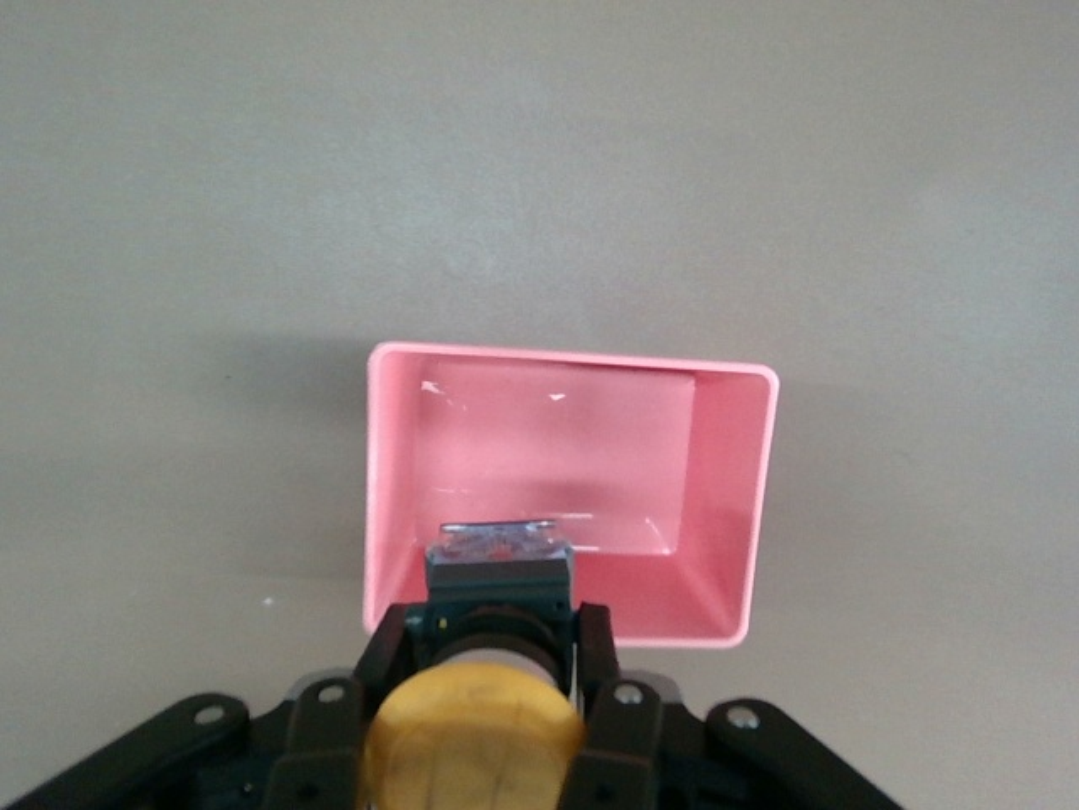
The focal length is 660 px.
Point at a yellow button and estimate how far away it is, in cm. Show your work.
Pixel: (476, 729)
Endpoints: (366, 735), (582, 735)
Size in the image = 582 − 366 = 216 px
Actual size ≈ 3.6 cm
Distance from the camera = focal length × actual size / size in the image = 660 × 3.6 / 216 = 11.0 cm
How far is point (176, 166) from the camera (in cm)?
27.0
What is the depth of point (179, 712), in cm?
10.8
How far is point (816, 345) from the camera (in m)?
0.31
